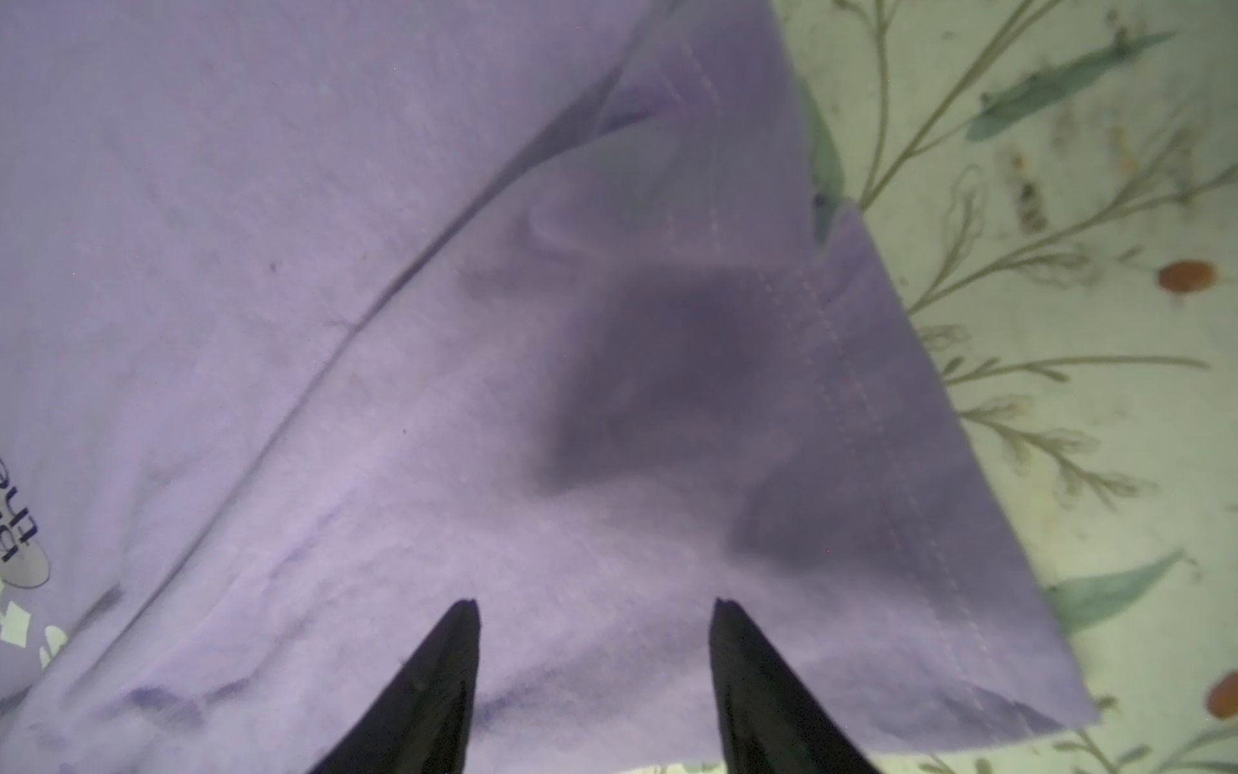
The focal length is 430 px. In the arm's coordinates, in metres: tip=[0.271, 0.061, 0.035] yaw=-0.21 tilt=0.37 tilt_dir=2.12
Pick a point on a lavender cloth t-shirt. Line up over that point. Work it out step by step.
Lavender cloth t-shirt: at (436, 326)
Going straight down, the gripper lands at: (615, 557)
Gap right in the image ≈ -0.046 m
Gap up in the image ≈ 0.058 m
Image right, in the arm's axes = (cos(yaw), sin(yaw)) = (cos(-0.21), sin(-0.21)) = (0.978, -0.208)
Image up, in the arm's axes = (-sin(yaw), cos(yaw)) = (0.208, 0.978)
Move = gap right × image right + gap up × image up = -0.046 × (0.978, -0.208) + 0.058 × (0.208, 0.978) = (-0.033, 0.066) m
Goal = tip + move = (0.271, 0.061) + (-0.033, 0.066) = (0.238, 0.127) m
Distance to move = √((-0.033)² + 0.066²) = 0.074 m
Already lined up (within 0.02 m)? 0.074 ≥ 0.02, so no
